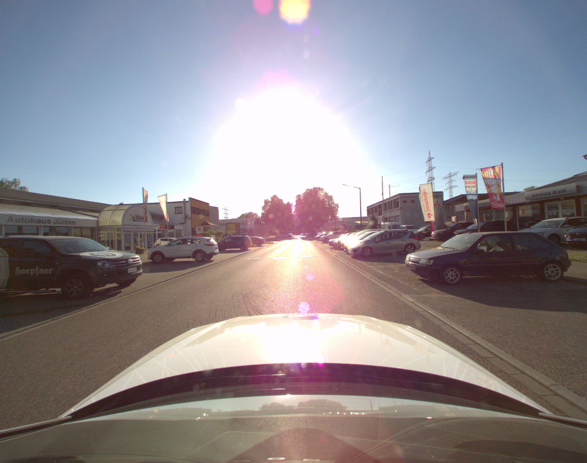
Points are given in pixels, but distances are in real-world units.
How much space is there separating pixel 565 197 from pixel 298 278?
769 inches

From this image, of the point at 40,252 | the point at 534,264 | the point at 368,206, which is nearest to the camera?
the point at 534,264

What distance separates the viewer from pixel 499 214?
22.7 metres

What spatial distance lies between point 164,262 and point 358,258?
12779 millimetres

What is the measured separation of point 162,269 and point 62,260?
5467 millimetres

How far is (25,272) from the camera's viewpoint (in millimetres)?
6160

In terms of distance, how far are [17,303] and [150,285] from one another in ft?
9.53

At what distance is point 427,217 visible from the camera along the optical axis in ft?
74.3

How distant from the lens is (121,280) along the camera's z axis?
6900mm

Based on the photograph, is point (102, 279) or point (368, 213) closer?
point (102, 279)

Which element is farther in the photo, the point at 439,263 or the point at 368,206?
the point at 368,206

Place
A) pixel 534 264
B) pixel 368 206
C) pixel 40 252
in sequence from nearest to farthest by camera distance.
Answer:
1. pixel 534 264
2. pixel 40 252
3. pixel 368 206

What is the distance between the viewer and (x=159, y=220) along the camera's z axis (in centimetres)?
4047

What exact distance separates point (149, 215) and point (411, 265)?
27.2 metres

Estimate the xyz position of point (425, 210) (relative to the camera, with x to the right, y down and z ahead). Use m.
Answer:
(13.31, -2.05, 22.85)

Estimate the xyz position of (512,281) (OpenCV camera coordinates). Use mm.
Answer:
(5691, 1349, 5828)

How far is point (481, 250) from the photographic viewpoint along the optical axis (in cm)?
565

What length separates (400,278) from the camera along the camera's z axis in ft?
22.2

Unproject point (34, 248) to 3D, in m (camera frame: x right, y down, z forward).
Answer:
(-7.95, 0.54, 6.63)

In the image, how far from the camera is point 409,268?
21.9 ft

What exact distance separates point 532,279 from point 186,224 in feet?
143

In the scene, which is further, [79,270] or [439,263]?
[79,270]

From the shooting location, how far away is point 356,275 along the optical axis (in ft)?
25.8
